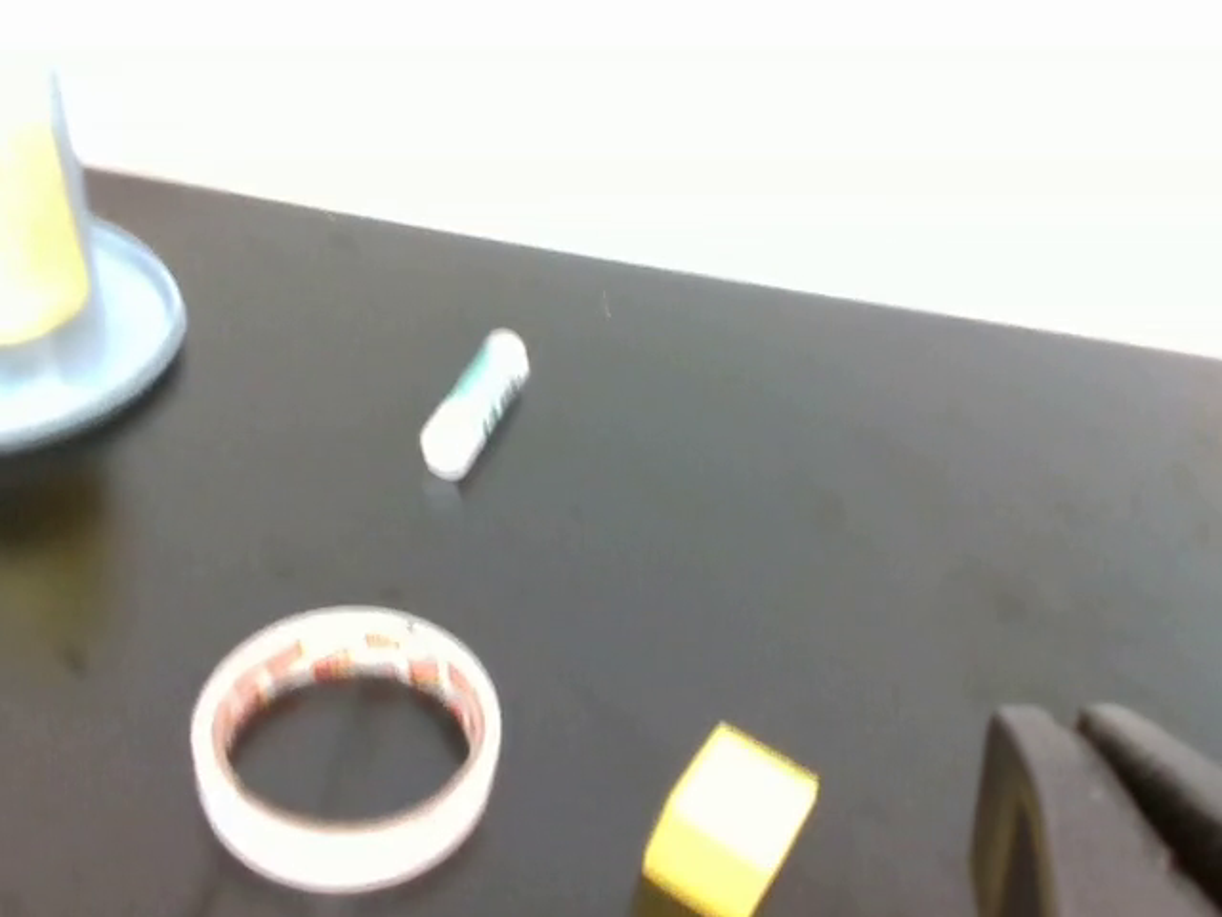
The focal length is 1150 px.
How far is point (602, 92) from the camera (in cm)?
61.0
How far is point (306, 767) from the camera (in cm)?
37.4
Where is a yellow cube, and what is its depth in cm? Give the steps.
Location: (730, 824)
Opposite edges: (669, 795), (786, 860)
Size in pixels = √((786 - 669)² + (860 - 795)²) = 134 px
Physical size ≈ 3.8 cm
Distance = focal length × physical size / size in pixels = 1150 × 3.8 / 134 = 32.6 cm
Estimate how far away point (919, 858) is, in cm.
38.8
